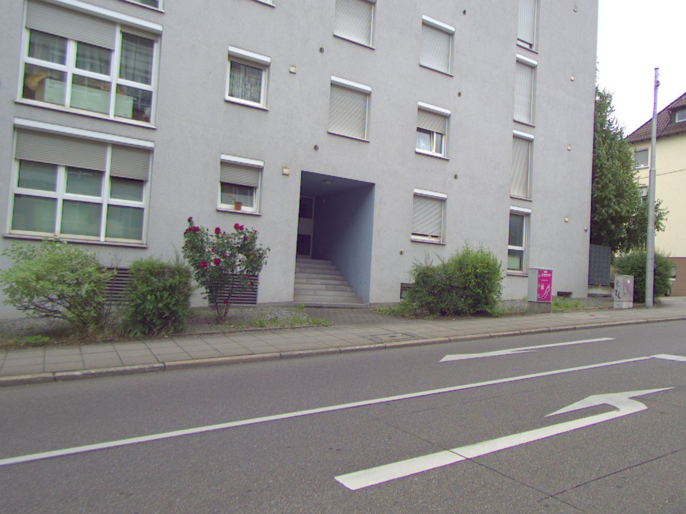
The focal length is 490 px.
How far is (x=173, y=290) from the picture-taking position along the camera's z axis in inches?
374

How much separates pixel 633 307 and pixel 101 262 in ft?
50.7

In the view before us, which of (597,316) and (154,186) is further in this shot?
(597,316)

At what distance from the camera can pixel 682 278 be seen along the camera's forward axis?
34907 mm

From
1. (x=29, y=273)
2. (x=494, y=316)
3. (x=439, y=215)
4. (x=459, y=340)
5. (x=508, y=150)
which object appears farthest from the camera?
(x=508, y=150)

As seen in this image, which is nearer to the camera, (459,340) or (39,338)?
(39,338)

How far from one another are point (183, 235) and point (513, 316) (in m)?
8.51

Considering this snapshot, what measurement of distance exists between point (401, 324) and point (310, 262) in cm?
582

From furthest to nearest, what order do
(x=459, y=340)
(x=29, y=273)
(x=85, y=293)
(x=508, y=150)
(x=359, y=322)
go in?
(x=508, y=150)
(x=359, y=322)
(x=459, y=340)
(x=85, y=293)
(x=29, y=273)

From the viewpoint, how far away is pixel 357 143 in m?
14.7

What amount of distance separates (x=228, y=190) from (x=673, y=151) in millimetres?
36005

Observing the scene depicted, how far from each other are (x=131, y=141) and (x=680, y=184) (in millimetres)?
37746

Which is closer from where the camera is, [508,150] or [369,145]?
[369,145]

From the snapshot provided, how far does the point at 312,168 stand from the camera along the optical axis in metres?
13.9

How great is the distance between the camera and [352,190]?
15.9 m

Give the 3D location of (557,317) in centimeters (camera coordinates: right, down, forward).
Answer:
(559, 152, 1283)

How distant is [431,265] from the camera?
13303 millimetres

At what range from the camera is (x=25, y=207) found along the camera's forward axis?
10.6 meters

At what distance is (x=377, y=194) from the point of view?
15.0 meters

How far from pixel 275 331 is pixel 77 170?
5959mm

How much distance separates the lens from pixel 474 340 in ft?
32.6

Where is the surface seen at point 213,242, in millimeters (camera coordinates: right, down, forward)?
(-2720, -297, 10384)

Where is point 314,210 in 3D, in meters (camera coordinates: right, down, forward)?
(-1.06, -1.66, 18.21)
